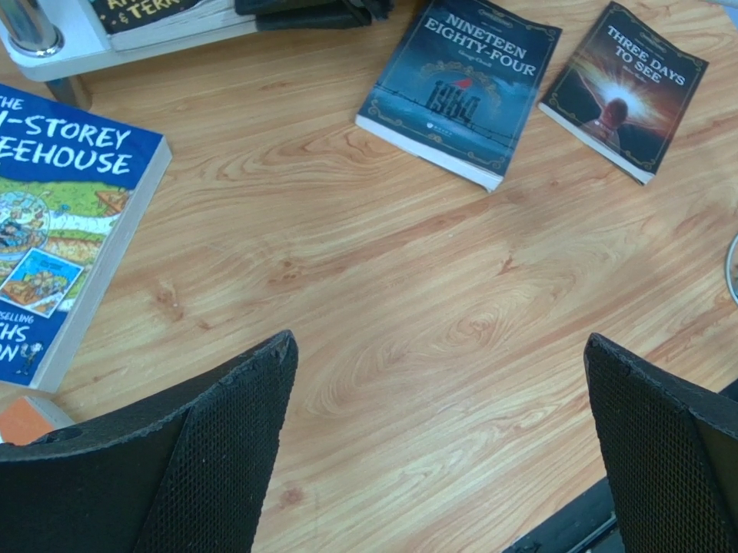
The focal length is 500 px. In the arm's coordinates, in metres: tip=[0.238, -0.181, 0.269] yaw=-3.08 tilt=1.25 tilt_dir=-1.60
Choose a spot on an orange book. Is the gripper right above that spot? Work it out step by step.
Orange book: pixel (33, 417)
Going straight down, the gripper lands at: (348, 419)
Gap right in the image ≈ -0.192 m
Gap up in the image ≈ -0.010 m
Image right, in the arm's axes = (cos(yaw), sin(yaw)) = (cos(-3.08), sin(-3.08)) = (-0.998, -0.062)
Image up, in the arm's axes = (-sin(yaw), cos(yaw)) = (0.062, -0.998)
Move = gap right × image right + gap up × image up = -0.192 × (-0.998, -0.062) + (-0.010) × (0.062, -0.998) = (0.191, 0.022) m
New position = tip + move = (0.238, -0.181) + (0.191, 0.022) = (0.429, -0.159) m
Length of the move = √(0.191² + 0.022²) = 0.192 m
Lined up (within 0.02 m)? 0.192 ≥ 0.02, so no
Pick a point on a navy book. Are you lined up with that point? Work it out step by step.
Navy book: pixel (450, 98)
Going straight down, the gripper lands at: (348, 419)
Gap right in the image ≈ 0.069 m
Gap up in the image ≈ 0.297 m
Image right, in the arm's axes = (cos(yaw), sin(yaw)) = (cos(-3.08), sin(-3.08)) = (-0.998, -0.062)
Image up, in the arm's axes = (-sin(yaw), cos(yaw)) = (0.062, -0.998)
Move = gap right × image right + gap up × image up = 0.069 × (-0.998, -0.062) + 0.297 × (0.062, -0.998) = (-0.050, -0.301) m
New position = tip + move = (0.238, -0.181) + (-0.050, -0.301) = (0.188, -0.482) m
Length of the move = √((-0.050)² + (-0.301)²) = 0.305 m
Lined up (within 0.02 m)? 0.305 ≥ 0.02, so no
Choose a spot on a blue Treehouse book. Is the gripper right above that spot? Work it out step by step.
Blue Treehouse book: pixel (54, 171)
Going straight down, the gripper lands at: (348, 419)
Gap right in the image ≈ -0.225 m
Gap up in the image ≈ 0.158 m
Image right, in the arm's axes = (cos(yaw), sin(yaw)) = (cos(-3.08), sin(-3.08)) = (-0.998, -0.062)
Image up, in the arm's axes = (-sin(yaw), cos(yaw)) = (0.062, -0.998)
Move = gap right × image right + gap up × image up = -0.225 × (-0.998, -0.062) + 0.158 × (0.062, -0.998) = (0.234, -0.144) m
New position = tip + move = (0.238, -0.181) + (0.234, -0.144) = (0.472, -0.325) m
Length of the move = √(0.234² + (-0.144)²) = 0.275 m
Lined up (within 0.02 m)? 0.275 ≥ 0.02, so no
